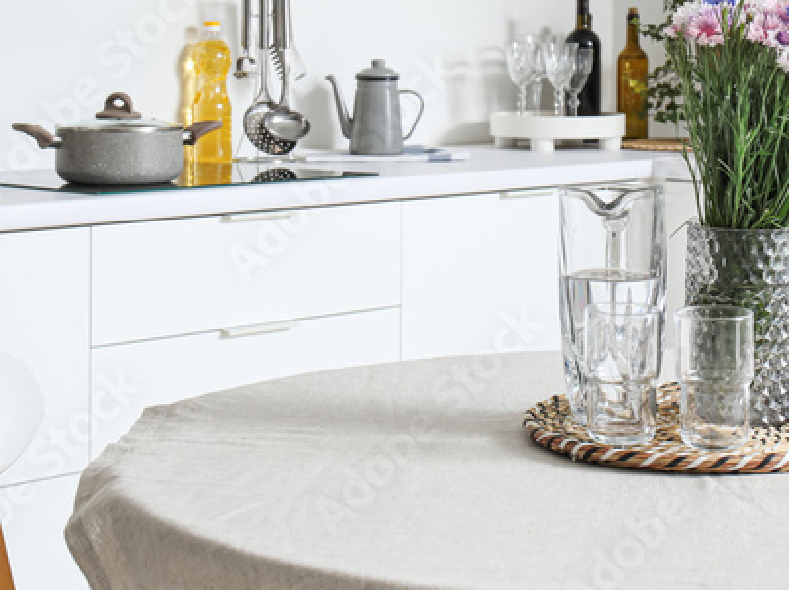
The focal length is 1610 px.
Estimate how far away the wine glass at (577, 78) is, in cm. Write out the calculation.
Endpoints: (577, 43), (576, 114)
Actual span: about 17.7 cm
Span in pixels = sqrt((577 - 576)^2 + (114 - 43)^2) = 71 px
Depth = focal length * actual span / span in pixels = 1610 * 17.7 / 71 = 401.4 cm
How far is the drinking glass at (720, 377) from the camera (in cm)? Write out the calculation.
Endpoints: (716, 304), (718, 450)
Actual span: about 13.1 cm
Span in pixels = sqrt((718 - 716)^2 + (450 - 304)^2) = 146 px
Depth = focal length * actual span / span in pixels = 1610 * 13.1 / 146 = 144.5 cm
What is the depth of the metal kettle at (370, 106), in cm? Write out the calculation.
Endpoints: (335, 106), (424, 106)
Actual span: about 19.6 cm
Span in pixels = 424 - 335 = 89 px
Depth = focal length * actual span / span in pixels = 1610 * 19.6 / 89 = 354.6 cm
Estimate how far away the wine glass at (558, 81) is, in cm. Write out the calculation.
Endpoints: (556, 42), (558, 115)
Actual span: about 18.1 cm
Span in pixels = sqrt((558 - 556)^2 + (115 - 42)^2) = 73 px
Depth = focal length * actual span / span in pixels = 1610 * 18.1 / 73 = 399.2 cm
